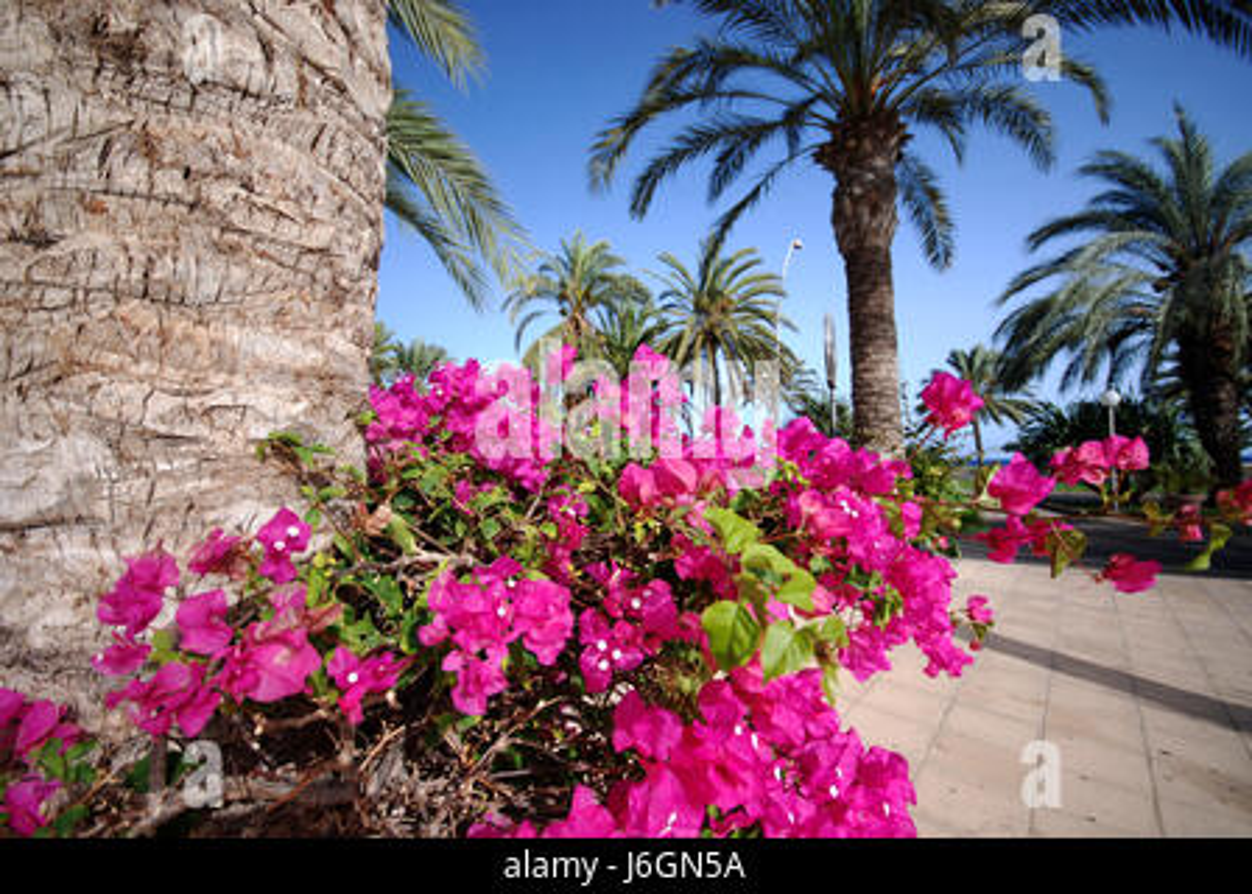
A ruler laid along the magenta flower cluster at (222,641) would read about 0.17 m.
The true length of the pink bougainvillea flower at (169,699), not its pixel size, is 0.06 m.
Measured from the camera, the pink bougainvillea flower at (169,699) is 0.35 m away.
